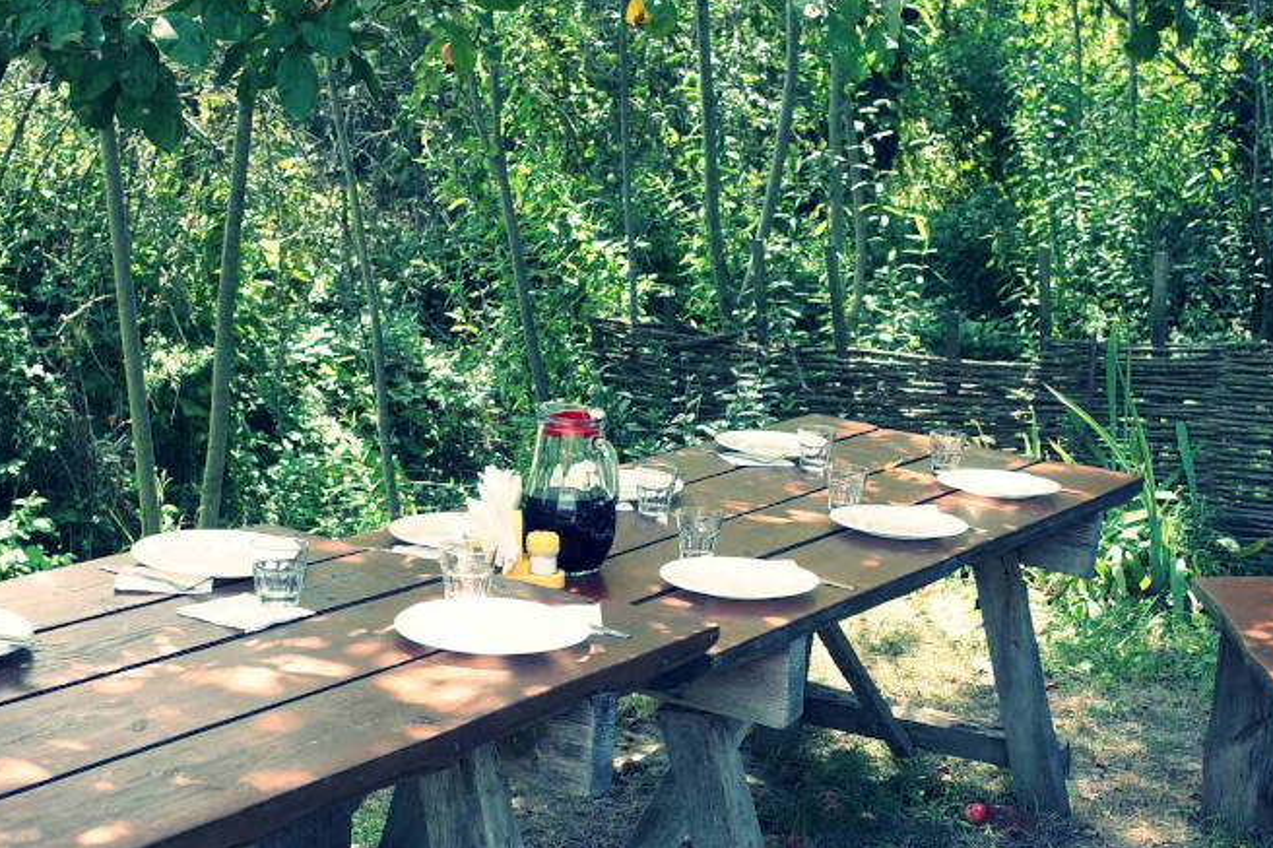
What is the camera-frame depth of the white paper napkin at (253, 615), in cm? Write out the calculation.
Edge pixels: (178, 610), (313, 612)
Actual size across the view ~ 19.0 cm
Apparent size = sqrt((313 - 178)**2 + (612 - 610)**2) = 135 px
Focal length ~ 1860 px
Depth = focal length * actual size / apparent size = 1860 * 19.0 / 135 = 261.8 cm
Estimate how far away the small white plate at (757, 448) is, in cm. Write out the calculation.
Edge pixels: (715, 443), (801, 448)
Actual size across the view ~ 18.3 cm
Apparent size = sqrt((801 - 715)**2 + (448 - 443)**2) = 86 px
Depth = focal length * actual size / apparent size = 1860 * 18.3 / 86 = 395.8 cm
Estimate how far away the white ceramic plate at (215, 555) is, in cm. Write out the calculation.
Edge pixels: (129, 552), (296, 552)
Actual size across the view ~ 25.5 cm
Apparent size = 296 - 129 = 167 px
Depth = focal length * actual size / apparent size = 1860 * 25.5 / 167 = 284.0 cm
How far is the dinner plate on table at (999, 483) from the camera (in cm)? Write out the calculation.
Edge pixels: (937, 480), (1061, 489)
Actual size across the view ~ 25.0 cm
Apparent size = sqrt((1061 - 937)**2 + (489 - 480)**2) = 124 px
Depth = focal length * actual size / apparent size = 1860 * 25.0 / 124 = 375.0 cm
